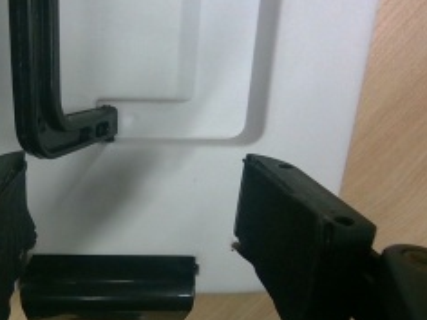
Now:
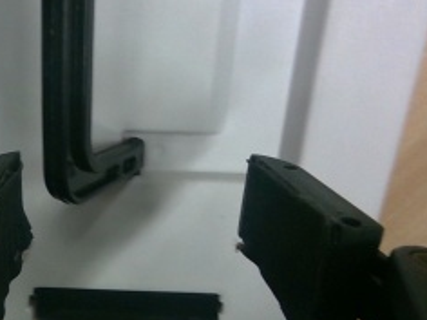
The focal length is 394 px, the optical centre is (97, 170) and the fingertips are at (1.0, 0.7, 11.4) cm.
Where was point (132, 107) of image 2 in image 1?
[104, 77]
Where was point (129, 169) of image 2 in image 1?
[102, 133]
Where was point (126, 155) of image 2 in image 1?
[99, 120]
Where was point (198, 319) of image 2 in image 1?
[176, 281]
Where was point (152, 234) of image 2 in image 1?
[130, 199]
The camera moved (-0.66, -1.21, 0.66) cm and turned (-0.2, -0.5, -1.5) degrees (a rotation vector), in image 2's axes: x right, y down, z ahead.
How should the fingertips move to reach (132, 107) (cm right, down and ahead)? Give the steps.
In image 1: (104, 77)
Lens distortion: small
Corrected for the turn = (104, 77) rotated by (0.2, 0.5, 1.5) degrees = (110, 76)
Shift in y = 76 - 107 = -31 px
Pixels from centre = 76 - 170 = -94 px
Depth = (focal length · move down - pixels from centre · move ahead) / shift = (394 · (-1.21) - (-94) · 0.66) / (-31) = (-476.74 - (-62.04)) / (-31) = -414.7 / (-31) = 13.4 cm
Right of the camera = (x - centre x) · depth / focal length = (132 - 97) · 13.4 / 394 = 1.2 cm
Down from the camera = (y - centre y) · depth / focal length = (107 - 170) · 13.4 / 394 = -2.1 cm
Offset = (right, down, depth) - fingertips = (1.2, -2.1, 13.4) - (1.0, 0.7, 11.4) = (0.2, -2.8, 2.0) cm
Would closing now pinch that exact spot? no
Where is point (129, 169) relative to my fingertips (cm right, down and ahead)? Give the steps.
In image 1: (102, 133)
Lens distortion: small
Corrected for the turn = (102, 133) rotated by (0.2, 0.5, 1.5) degrees = (106, 132)
Shift in y = 132 - 169 = -37 px
Pixels from centre = 132 - 170 = -38 px
Depth = (focal length · move down - pixels from centre · move ahead) / shift = (394 · (-1.21) - (-38) · 0.66) / (-37) = (-476.74 - (-25.08)) / (-37) = -451.66 / (-37) = 12.2 cm
Right of the camera = (x - centre x) · depth / focal length = (129 - 97) · 12.2 / 394 = 1.0 cm
Down from the camera = (y - centre y) · depth / focal length = (169 - 170) · 12.2 / 394 = 0.0 cm
Offset = (right, down, depth) - fingertips = (1.0, 0.0, 12.2) - (1.0, 0.7, 11.4) = (0.0, -0.7, 0.8) cm
Would closing now pinch that exact spot? maybe
